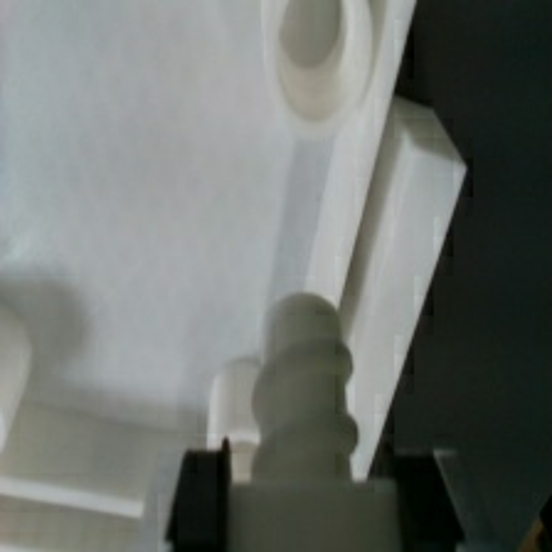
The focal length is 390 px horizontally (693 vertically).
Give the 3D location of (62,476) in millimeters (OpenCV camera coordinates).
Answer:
(-102, 54, 183)

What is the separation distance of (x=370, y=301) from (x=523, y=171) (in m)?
0.08

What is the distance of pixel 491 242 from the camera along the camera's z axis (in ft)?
0.60

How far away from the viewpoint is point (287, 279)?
177 millimetres

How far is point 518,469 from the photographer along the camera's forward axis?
0.24 metres

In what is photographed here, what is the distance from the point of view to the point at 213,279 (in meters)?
0.17

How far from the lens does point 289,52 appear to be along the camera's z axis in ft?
0.47

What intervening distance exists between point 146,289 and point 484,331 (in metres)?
0.17

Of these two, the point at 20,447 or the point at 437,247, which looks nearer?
the point at 437,247

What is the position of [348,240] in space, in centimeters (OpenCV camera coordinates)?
(2.7, -0.7, 15.4)

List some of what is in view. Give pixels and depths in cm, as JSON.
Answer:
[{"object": "round corner socket", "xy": [321, 50], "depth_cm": 14.5}]

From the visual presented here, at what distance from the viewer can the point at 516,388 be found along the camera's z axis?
0.22 m

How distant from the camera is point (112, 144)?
0.493ft

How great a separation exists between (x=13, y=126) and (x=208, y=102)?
72mm

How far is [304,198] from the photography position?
0.539 feet

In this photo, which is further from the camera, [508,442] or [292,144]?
[508,442]

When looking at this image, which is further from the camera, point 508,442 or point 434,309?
point 508,442

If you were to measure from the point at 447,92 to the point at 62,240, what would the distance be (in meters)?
0.16
